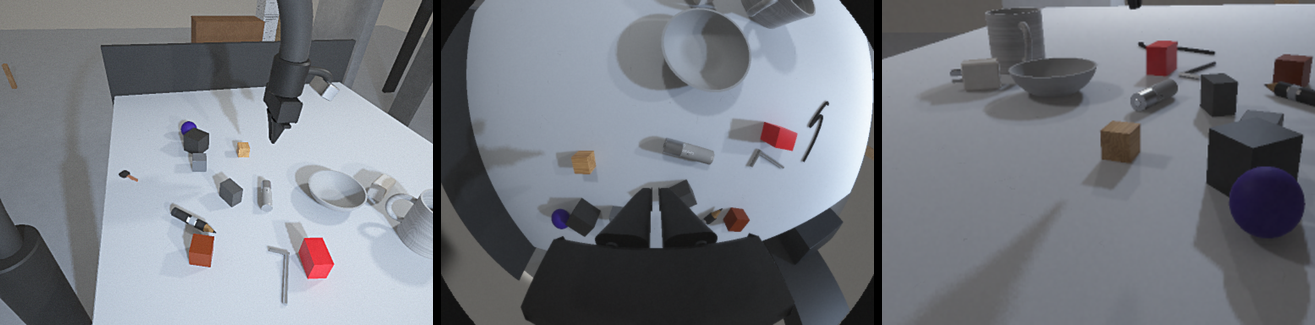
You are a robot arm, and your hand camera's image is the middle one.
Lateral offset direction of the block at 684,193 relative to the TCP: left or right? right
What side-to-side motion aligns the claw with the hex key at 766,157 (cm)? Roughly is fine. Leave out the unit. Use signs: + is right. 19
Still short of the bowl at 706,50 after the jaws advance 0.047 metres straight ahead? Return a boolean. true
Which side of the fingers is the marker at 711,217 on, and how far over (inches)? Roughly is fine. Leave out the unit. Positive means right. 4
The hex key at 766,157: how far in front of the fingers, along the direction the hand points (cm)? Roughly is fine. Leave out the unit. 10
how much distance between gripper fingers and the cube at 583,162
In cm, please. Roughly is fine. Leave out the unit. 13
